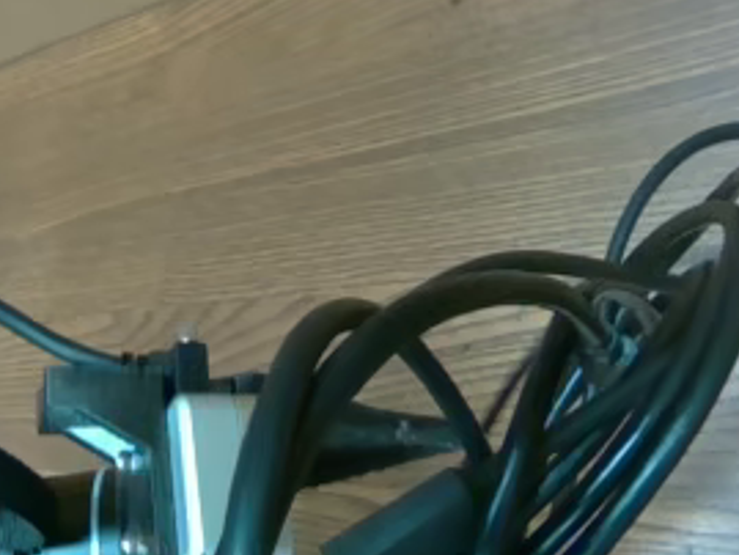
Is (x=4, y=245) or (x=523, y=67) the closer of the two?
(x=523, y=67)

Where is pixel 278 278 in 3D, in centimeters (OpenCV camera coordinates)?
(-6.2, 0.1, 59.7)

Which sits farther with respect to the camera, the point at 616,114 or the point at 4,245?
the point at 4,245

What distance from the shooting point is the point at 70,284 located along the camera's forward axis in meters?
0.704

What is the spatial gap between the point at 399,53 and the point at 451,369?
208 mm

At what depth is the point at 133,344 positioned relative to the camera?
0.653 m

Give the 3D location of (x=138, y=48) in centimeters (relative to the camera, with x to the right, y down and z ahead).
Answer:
(-19.1, -18.9, 71.8)

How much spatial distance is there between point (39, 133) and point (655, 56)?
0.519 m

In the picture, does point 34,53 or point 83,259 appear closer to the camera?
point 83,259

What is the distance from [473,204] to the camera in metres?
0.535

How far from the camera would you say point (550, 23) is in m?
0.532

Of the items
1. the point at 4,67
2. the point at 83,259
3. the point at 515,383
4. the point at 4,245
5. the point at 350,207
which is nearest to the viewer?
the point at 515,383

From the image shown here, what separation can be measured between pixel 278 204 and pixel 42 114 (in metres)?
0.297

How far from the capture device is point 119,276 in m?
0.677

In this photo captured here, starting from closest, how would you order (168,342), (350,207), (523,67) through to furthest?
(523,67), (350,207), (168,342)

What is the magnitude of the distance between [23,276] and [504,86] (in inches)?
17.32

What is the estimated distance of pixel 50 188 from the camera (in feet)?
2.431

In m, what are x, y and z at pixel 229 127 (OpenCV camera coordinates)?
(-0.104, -0.110, 0.646)

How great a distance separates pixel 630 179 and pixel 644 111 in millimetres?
38

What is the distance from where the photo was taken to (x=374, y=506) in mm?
531

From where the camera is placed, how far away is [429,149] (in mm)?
556

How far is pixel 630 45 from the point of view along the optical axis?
0.506 meters

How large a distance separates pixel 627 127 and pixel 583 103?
0.029m
